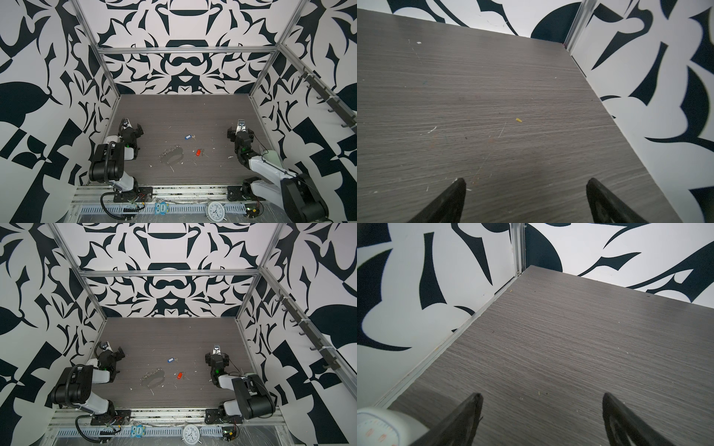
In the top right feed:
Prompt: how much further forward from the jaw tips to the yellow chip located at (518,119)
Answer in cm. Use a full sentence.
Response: Depth-wise, along the approach, the yellow chip located at (518,119) lies in front of the fingers by 12.3 centimeters.

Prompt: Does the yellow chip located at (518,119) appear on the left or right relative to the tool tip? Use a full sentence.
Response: The yellow chip located at (518,119) is positioned to the gripper's left.

